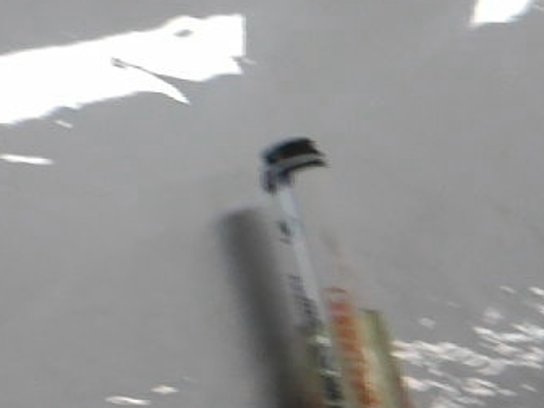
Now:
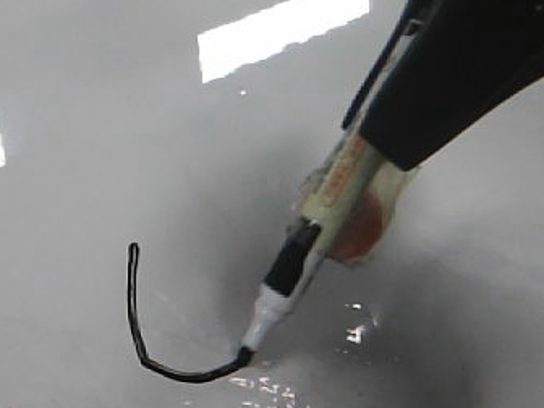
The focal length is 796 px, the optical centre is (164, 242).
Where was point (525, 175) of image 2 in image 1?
out of view
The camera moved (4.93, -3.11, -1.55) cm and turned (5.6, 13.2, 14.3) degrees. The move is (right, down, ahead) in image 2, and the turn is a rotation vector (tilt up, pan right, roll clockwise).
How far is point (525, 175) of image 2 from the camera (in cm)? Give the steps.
Same point in image 1: out of view, so can't triangulate
Estimated depth ≈ 43.6 cm
